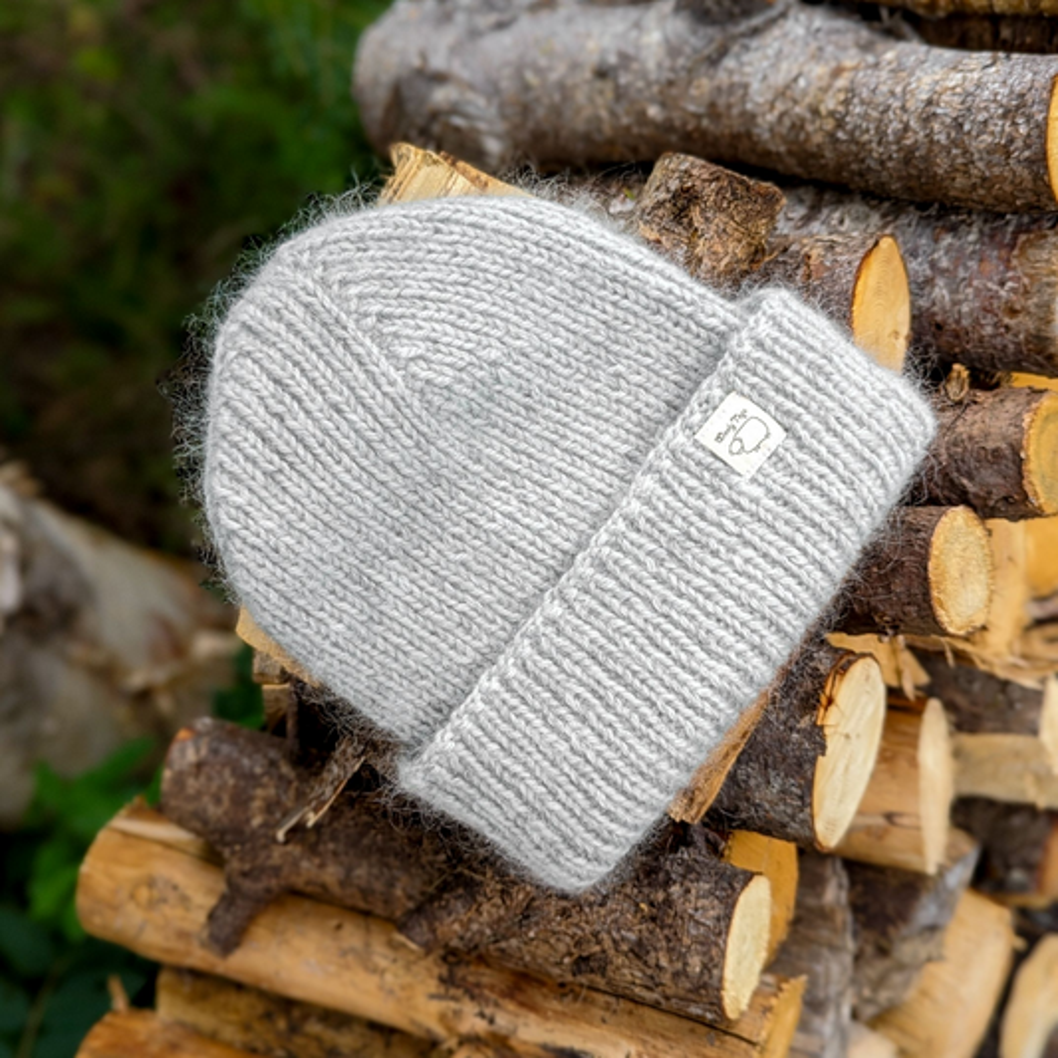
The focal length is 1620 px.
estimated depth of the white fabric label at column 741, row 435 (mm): 541
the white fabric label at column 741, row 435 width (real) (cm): 2.4
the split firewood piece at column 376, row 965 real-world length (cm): 27.8
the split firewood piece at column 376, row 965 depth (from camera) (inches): 25.3
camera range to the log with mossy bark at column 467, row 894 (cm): 59.4
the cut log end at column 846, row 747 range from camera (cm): 59.2
